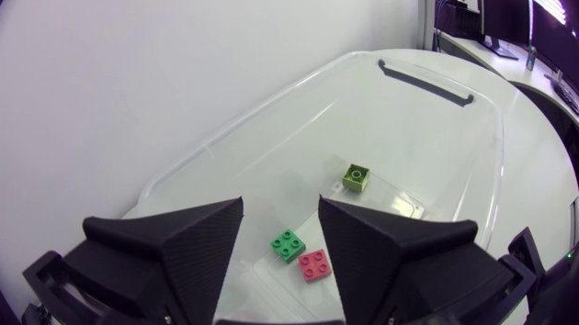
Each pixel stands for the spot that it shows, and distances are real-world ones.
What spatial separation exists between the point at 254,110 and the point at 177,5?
0.30 m

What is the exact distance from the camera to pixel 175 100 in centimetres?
33.7

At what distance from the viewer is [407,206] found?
0.26 m

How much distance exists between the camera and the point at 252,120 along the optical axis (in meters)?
0.46

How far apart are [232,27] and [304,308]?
0.48 meters

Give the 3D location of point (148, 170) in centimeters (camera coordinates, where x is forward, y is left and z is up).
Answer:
(35.2, 28.4, -2.1)

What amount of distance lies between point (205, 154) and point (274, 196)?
0.19 meters

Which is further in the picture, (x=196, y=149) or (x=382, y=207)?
(x=196, y=149)

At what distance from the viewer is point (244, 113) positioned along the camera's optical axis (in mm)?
470

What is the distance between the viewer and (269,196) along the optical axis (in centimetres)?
31.9

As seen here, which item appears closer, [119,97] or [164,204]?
[119,97]

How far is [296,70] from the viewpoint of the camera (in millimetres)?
523

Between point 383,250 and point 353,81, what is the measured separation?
536 mm

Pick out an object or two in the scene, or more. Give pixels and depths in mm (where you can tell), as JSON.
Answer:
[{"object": "clear plastic container", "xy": [224, 145]}, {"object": "lime brick", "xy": [357, 177], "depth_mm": 287}, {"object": "green brick", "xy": [288, 244], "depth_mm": 243}, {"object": "pink-red brick", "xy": [314, 265], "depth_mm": 219}]

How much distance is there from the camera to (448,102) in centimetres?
39.5

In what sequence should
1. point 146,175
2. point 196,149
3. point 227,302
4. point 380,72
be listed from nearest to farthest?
point 227,302 → point 146,175 → point 196,149 → point 380,72

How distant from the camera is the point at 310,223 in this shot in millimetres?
279

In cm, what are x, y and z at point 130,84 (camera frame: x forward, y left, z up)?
(25.6, 26.7, 12.7)
